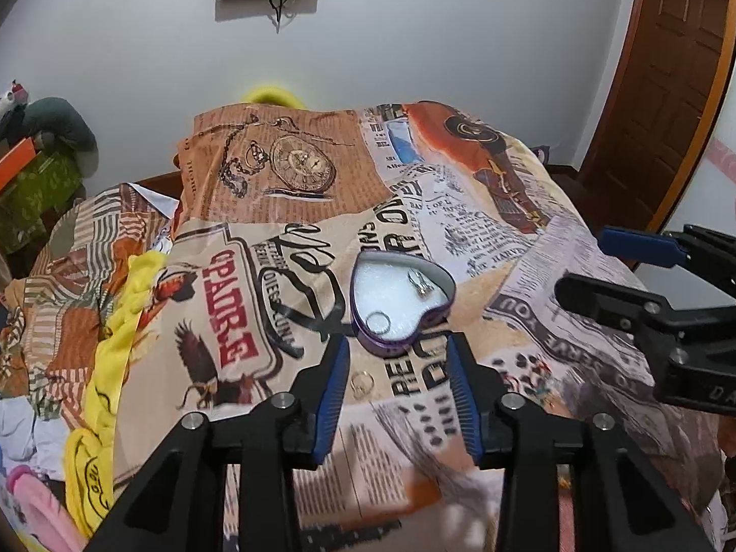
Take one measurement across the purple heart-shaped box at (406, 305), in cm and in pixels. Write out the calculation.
Physical span ≈ 9.1 cm
Opposite edges: (350, 300), (449, 310)
Apparent span = √((449 − 350)² + (310 − 300)²) = 100 px
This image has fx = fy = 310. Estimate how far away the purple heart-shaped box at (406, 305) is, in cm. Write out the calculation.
Depth = focal length × physical span / apparent span = 310 × 9.1 / 100 = 28.2 cm
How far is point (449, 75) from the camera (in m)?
1.316
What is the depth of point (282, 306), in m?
0.276
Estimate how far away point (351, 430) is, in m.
0.212
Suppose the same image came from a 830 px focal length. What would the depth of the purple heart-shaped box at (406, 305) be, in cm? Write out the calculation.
Depth = focal length × physical span / apparent span = 830 × 9.1 / 100 = 75.5 cm
